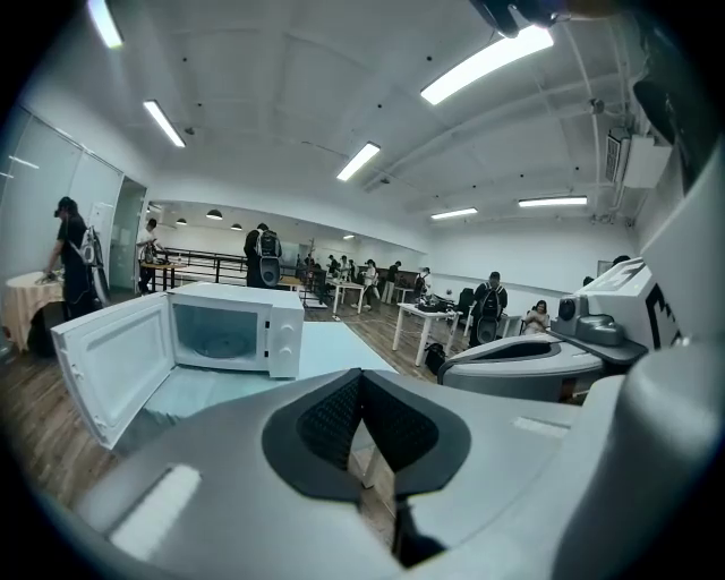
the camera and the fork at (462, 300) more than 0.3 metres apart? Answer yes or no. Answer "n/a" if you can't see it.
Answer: n/a
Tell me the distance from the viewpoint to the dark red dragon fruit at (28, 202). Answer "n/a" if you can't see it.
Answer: n/a
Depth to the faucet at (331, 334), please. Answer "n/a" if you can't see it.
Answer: n/a
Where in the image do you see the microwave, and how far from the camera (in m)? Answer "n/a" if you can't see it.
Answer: (233, 329), 0.45 metres
